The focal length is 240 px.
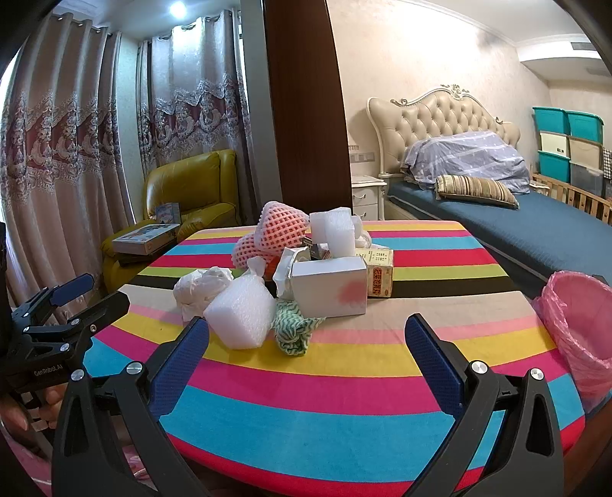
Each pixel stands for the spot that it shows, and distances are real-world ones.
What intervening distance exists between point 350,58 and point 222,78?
1.170 meters

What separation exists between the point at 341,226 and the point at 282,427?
23.9 centimetres

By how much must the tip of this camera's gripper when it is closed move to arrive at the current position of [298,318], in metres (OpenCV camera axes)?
(-0.011, 0.034, 0.119)

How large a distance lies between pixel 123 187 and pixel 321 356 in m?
1.991

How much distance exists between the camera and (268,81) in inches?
28.40

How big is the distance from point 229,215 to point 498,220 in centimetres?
154.6

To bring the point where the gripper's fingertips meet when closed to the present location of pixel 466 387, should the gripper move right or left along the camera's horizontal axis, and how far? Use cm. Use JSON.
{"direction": "right", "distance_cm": 5.2}

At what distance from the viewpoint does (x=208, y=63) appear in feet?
4.582

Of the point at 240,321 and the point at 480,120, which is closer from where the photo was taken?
the point at 240,321

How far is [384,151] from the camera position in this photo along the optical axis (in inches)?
73.62

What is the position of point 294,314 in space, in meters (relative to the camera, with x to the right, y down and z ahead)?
(-0.016, 0.070, 0.262)

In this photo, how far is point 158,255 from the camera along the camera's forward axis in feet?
3.736

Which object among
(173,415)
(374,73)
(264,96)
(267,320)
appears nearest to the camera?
(173,415)

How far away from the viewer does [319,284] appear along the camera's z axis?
27.3 centimetres

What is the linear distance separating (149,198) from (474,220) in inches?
87.96

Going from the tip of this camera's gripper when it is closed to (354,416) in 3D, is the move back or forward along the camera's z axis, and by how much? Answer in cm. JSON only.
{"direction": "forward", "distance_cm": 3.6}

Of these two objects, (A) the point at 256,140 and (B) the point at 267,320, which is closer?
(B) the point at 267,320

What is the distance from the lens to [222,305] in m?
0.233

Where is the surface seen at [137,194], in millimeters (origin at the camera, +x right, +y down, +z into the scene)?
(-1503, -517, 1624)

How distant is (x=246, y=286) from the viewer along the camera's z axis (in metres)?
0.255

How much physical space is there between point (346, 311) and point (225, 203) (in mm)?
1449

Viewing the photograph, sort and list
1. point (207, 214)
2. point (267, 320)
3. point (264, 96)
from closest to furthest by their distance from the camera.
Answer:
point (267, 320) < point (207, 214) < point (264, 96)

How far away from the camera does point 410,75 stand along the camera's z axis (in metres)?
1.653

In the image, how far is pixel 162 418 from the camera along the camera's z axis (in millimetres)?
162

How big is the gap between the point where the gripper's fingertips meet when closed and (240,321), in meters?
0.128

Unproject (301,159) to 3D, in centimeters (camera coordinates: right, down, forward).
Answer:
(-2.4, -35.2, 84.2)

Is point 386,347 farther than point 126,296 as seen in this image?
Yes
